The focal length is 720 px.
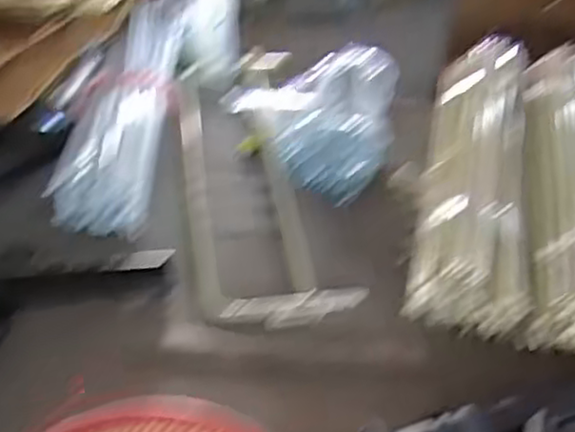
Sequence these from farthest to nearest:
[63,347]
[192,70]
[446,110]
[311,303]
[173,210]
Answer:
[192,70], [446,110], [173,210], [311,303], [63,347]

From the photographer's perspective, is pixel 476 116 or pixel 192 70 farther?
pixel 192 70

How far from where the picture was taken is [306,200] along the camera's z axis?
109.8cm

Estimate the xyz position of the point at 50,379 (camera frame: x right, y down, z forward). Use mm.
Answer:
(-263, 181, 811)

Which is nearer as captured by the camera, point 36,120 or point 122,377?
point 122,377

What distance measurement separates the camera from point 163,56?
1343 millimetres

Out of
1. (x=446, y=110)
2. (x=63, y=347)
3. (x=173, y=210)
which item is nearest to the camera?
(x=63, y=347)

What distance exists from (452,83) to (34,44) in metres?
0.76

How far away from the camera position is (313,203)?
109.5 centimetres

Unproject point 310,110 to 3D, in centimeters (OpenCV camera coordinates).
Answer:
(4.0, -18.1, 123.0)

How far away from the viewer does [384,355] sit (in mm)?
928

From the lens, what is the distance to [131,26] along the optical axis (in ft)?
4.68

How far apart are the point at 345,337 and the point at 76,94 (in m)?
0.63

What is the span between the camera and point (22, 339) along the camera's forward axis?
82.4 centimetres

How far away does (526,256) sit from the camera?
929 millimetres

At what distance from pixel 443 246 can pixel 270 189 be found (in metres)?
0.30

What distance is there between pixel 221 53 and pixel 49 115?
0.76m

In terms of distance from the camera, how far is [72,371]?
826mm

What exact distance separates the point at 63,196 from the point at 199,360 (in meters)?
0.31

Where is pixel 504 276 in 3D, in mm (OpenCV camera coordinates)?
(271, 75, 900)

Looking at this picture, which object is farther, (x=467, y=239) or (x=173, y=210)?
(x=173, y=210)

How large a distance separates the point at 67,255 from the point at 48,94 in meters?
0.37

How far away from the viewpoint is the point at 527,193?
102.3 centimetres
